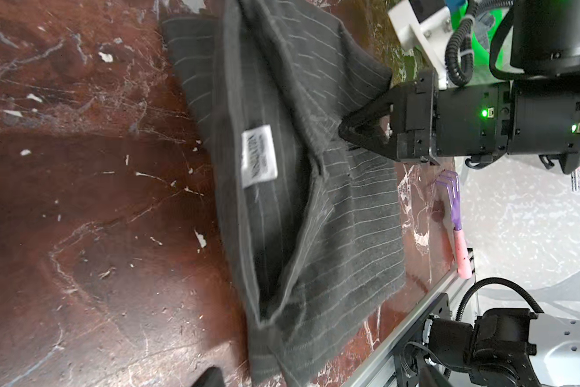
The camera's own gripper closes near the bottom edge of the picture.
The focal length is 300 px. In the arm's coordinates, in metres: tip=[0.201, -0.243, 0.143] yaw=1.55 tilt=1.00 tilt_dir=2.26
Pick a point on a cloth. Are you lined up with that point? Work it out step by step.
Cloth: at (345, 272)
Going straight down, the gripper lands at: (149, 321)
Gap right in the picture ≈ 0.158 m
Gap up in the picture ≈ 0.019 m
Picture right, in the arm's axes = (cos(yaw), sin(yaw)) = (cos(1.55), sin(1.55)) = (0.021, 1.000)
Picture up, in the arm's axes = (-sin(yaw), cos(yaw)) = (-1.000, 0.021)
Move = gap right · picture right + gap up · picture up = 0.158 · (0.021, 1.000) + 0.019 · (-1.000, 0.021) = (-0.016, 0.158) m
Target = tip + move = (0.201, -0.243) + (-0.016, 0.158) = (0.185, -0.085) m
Distance to move = √((-0.016)² + 0.158²) = 0.159 m
Lined up (within 0.02 m)? 0.159 ≥ 0.02, so no
